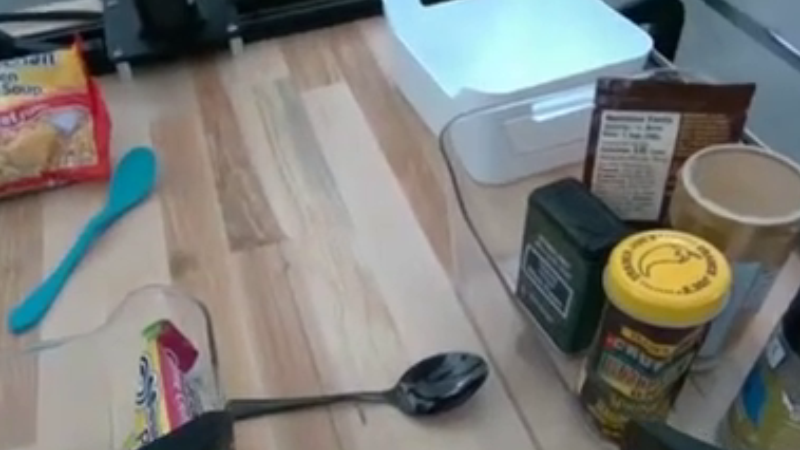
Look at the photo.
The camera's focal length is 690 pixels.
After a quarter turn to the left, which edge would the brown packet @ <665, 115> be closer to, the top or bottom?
top

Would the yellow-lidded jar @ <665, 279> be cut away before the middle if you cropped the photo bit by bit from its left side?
no

